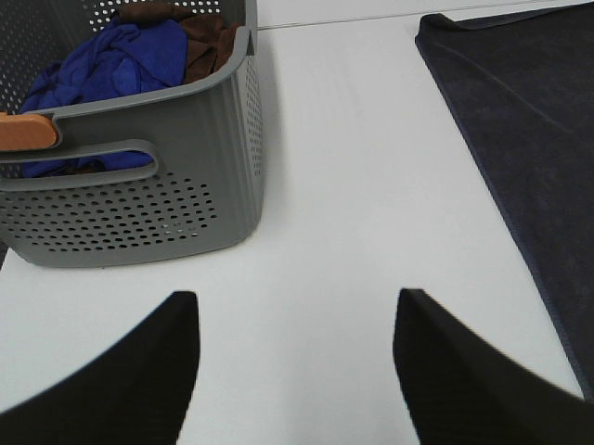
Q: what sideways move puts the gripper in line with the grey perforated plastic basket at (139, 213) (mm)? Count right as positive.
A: -121
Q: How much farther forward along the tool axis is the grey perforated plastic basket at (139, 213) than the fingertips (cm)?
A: 24.1
